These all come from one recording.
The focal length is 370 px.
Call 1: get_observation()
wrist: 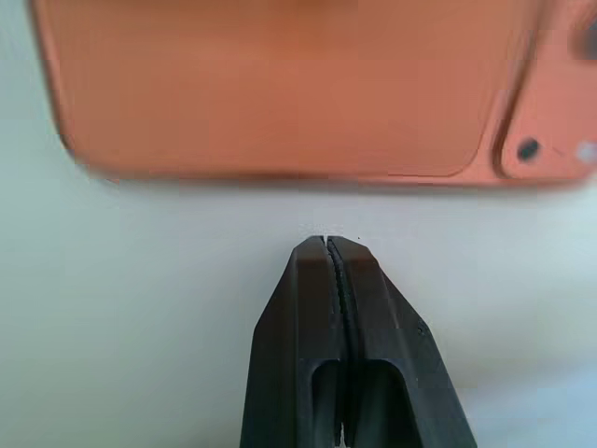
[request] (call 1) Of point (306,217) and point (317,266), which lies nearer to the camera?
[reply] Point (317,266) is closest.
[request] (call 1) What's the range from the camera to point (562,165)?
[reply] 11.7 cm, roughly.
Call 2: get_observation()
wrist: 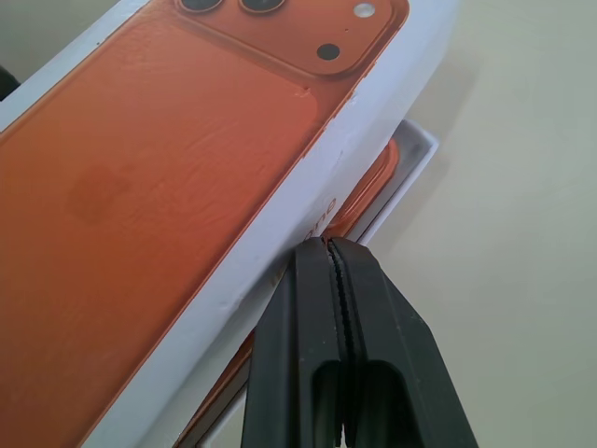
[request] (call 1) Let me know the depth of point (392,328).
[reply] About 6.3 cm.
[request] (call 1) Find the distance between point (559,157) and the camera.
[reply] Somewhere near 11.6 cm.
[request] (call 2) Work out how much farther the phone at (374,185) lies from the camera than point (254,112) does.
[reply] Roughly 3.5 cm farther from the camera.
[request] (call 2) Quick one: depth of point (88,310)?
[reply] Point (88,310) sits about 7.7 cm away.
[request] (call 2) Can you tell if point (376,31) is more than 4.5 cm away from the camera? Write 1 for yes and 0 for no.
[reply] 1
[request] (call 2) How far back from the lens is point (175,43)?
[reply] Its depth is about 10.5 cm.
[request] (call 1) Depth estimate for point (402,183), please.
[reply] 10.8 cm, roughly.
